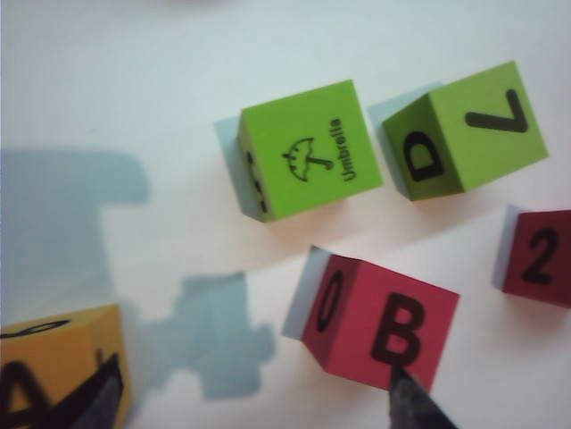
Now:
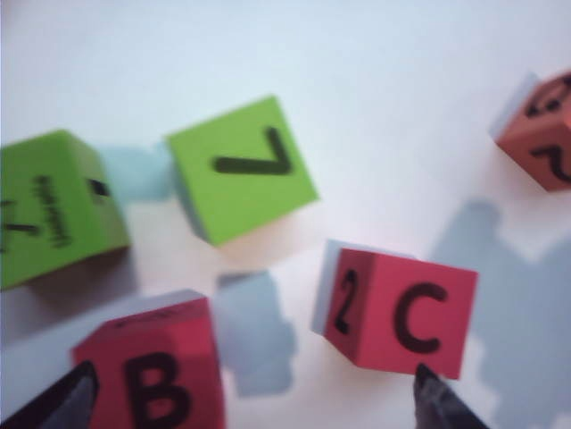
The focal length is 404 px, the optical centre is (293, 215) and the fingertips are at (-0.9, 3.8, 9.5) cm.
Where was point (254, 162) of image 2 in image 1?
[497, 118]
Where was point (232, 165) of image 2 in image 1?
[479, 120]
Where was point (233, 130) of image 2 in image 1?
[481, 90]
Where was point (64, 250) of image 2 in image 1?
[350, 184]
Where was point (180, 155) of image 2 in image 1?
[438, 107]
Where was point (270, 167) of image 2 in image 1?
[509, 124]
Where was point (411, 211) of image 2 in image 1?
out of view
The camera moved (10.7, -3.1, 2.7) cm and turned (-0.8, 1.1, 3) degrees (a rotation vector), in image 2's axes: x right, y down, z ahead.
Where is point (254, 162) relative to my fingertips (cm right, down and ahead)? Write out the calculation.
In image 1: (497, 118)
Lens distortion: small
Without the rotation = (497, 118) rotated by (0.8, -1.1, -3) degrees = (483, 103)
Disparity in x = 483 - 254 = 229 px
Pixels from centre = 483 - 293 = 190 px
Depth = (focal length * move right - pixels from centre * move ahead) / disparity = (404 * 10.7 - 190 * 2.7) / 229 = (4322.8 - 513) / 229 = 3809.8 / 229 = 16.6 cm
Right of the camera = (x - centre x) * depth / focal length = (254 - 293) * 16.6 / 404 = -1.6 cm
Down from the camera = (y - centre y) * depth / focal length = (162 - 215) * 16.6 / 404 = -2.2 cm
Offset = (right, down, depth) - fingertips = (-1.6, -2.2, 16.6) - (-0.9, 3.8, 9.5) = (-0.7, -6.0, 7.1) cm
Between the fingers? no
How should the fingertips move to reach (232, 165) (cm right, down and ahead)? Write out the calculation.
In image 1: (479, 120)
Lens distortion: small
Without the rotation = (479, 120) rotated by (0.8, -1.1, -3) degrees = (465, 105)
Disparity in x = 465 - 232 = 233 px
Pixels from centre = 465 - 293 = 172 px
Depth = (focal length * move right - pixels from centre * move ahead) / disparity = (404 * 10.7 - 172 * 2.7) / 233 = (4322.8 - 464.4) / 233 = 3858.4 / 233 = 16.6 cm
Right of the camera = (x - centre x) * depth / focal length = (232 - 293) * 16.6 / 404 = -2.5 cm
Down from the camera = (y - centre y) * depth / focal length = (165 - 215) * 16.6 / 404 = -2.1 cm
Offset = (right, down, depth) - fingertips = (-2.5, -2.1, 16.6) - (-0.9, 3.8, 9.5) = (-1.6, -5.9, 7.1) cm
Between the fingers? no
